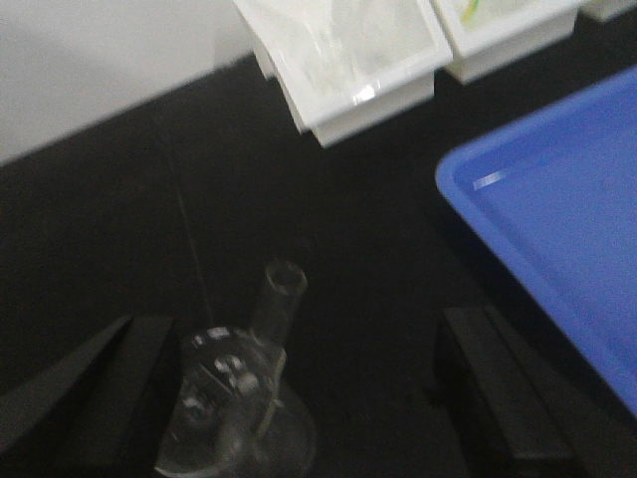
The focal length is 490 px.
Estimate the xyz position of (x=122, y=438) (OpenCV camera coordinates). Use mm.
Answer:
(-29, 34, 77)

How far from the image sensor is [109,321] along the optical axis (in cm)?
45.3

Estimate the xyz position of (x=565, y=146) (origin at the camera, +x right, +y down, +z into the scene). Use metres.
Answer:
(0.216, -0.060, 0.411)

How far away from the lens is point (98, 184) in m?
0.605

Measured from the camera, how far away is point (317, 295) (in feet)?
1.322

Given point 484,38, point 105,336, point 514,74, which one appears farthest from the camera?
point 514,74

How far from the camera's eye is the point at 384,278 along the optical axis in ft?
1.297

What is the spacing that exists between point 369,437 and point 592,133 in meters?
0.304

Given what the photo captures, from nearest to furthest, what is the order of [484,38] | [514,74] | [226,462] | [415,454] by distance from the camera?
[226,462] → [415,454] → [484,38] → [514,74]

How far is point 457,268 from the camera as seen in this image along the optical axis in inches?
15.04

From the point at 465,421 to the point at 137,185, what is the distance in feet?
1.790

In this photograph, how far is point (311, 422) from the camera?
0.333 meters

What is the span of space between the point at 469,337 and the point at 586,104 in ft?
1.266

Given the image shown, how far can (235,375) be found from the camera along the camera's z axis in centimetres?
28.2

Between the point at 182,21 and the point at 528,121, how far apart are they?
1.455ft

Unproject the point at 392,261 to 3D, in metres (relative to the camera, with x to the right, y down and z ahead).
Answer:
(0.070, 0.035, 0.404)

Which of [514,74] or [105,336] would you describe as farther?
[514,74]

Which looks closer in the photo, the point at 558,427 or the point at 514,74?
the point at 558,427

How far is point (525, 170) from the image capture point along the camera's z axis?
1.359 feet

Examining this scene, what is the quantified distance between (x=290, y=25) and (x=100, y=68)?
25.3cm

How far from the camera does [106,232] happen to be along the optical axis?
54.0 centimetres

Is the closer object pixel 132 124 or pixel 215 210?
pixel 215 210

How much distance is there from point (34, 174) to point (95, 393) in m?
0.675
